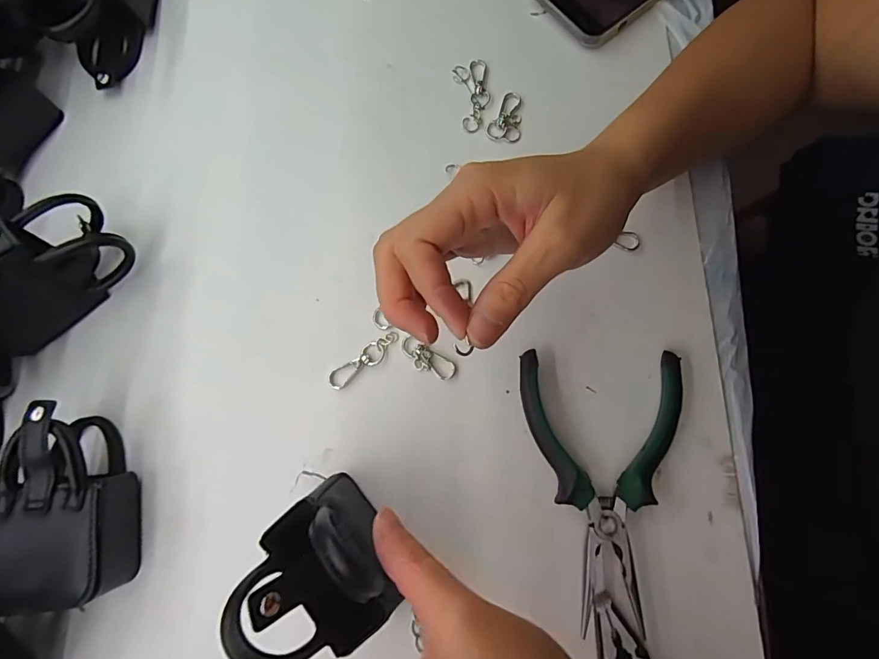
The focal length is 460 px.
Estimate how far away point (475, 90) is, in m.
0.339
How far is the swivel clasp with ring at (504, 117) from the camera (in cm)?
33.9
